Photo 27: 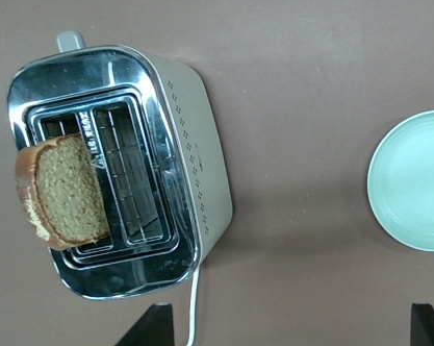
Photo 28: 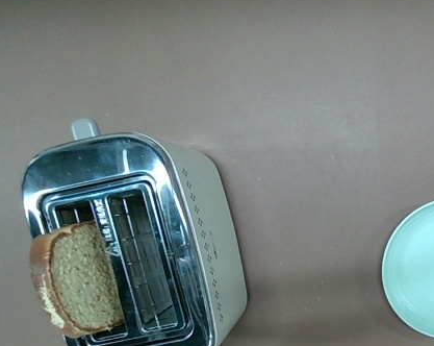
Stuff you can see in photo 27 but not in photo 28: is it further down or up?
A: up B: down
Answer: B
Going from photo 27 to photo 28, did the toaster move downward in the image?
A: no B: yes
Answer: B
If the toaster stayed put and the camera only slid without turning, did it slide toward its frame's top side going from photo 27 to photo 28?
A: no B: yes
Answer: B
